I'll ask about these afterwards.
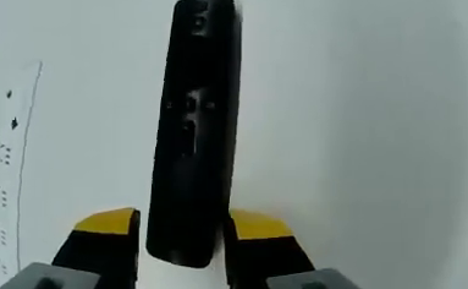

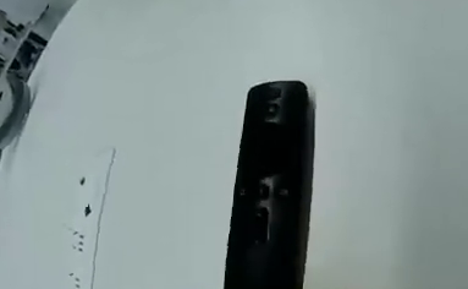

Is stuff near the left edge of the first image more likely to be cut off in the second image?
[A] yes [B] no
B
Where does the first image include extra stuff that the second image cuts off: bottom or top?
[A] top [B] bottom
B
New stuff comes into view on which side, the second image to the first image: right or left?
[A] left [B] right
B
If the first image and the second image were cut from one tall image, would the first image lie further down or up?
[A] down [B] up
A
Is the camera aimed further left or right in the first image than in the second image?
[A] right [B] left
A
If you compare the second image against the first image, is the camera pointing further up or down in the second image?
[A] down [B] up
B
